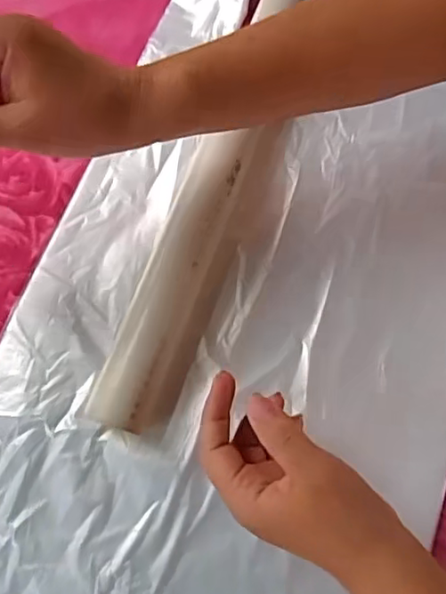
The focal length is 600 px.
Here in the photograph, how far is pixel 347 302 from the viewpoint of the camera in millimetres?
421

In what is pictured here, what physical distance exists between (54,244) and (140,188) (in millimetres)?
73

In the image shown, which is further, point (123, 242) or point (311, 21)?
point (123, 242)

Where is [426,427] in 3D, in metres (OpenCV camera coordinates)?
(0.136, 0.087, 0.399)

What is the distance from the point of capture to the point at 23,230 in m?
0.438

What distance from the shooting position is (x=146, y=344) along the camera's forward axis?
0.378m

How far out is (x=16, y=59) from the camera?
28.6cm

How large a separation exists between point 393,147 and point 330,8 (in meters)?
0.157

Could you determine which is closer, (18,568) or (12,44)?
(12,44)

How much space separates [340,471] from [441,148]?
0.901 feet

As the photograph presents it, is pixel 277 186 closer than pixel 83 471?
No

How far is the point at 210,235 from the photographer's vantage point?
40.2 centimetres

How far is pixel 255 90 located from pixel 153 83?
0.183ft

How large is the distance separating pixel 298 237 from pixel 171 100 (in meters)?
0.160

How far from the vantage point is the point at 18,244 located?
435 mm

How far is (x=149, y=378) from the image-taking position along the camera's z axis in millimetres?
377

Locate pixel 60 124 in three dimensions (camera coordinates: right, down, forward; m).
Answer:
(-0.082, -0.087, 0.300)

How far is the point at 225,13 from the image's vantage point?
1.522 ft

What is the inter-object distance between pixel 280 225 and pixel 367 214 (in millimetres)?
65

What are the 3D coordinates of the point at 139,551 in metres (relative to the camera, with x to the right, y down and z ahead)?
(-0.052, 0.158, 0.382)

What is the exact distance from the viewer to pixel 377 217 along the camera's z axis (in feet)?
1.432

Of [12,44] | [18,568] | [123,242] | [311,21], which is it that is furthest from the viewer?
[123,242]

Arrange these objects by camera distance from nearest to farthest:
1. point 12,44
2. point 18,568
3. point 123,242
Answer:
point 12,44
point 18,568
point 123,242
